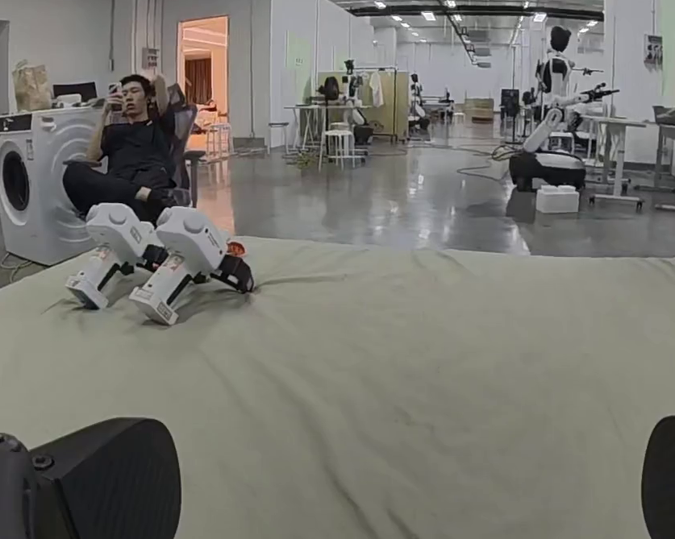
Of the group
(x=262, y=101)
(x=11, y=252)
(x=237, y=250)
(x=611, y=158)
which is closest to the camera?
(x=237, y=250)

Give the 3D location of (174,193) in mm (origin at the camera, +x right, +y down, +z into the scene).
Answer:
(-636, -275, 1698)

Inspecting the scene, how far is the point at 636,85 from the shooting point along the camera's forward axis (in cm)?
433.9

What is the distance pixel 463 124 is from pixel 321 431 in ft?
21.547

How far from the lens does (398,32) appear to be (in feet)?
21.381

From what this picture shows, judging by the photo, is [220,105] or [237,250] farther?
[220,105]

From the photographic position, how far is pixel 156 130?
2176mm

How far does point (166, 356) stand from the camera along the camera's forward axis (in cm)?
63.3

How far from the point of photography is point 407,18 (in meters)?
6.374

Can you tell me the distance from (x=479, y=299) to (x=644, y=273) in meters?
0.391

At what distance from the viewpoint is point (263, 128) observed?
6637 millimetres

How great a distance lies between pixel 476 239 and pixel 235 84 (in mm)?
5327

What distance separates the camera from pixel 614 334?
2.010 ft

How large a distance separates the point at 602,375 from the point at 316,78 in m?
7.114

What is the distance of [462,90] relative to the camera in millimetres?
6421

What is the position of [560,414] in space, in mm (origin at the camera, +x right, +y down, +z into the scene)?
(246, 174, 467)

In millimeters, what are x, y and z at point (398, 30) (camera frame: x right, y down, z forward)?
(891, -3778, 6506)

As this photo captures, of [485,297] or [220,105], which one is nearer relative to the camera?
[485,297]

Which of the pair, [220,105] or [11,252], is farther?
[220,105]

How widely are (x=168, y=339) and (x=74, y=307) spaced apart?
0.829 feet

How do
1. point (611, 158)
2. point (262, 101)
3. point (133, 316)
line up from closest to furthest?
point (133, 316) < point (611, 158) < point (262, 101)

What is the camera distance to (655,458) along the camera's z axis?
0.084 meters

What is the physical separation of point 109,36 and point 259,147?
3.329 metres
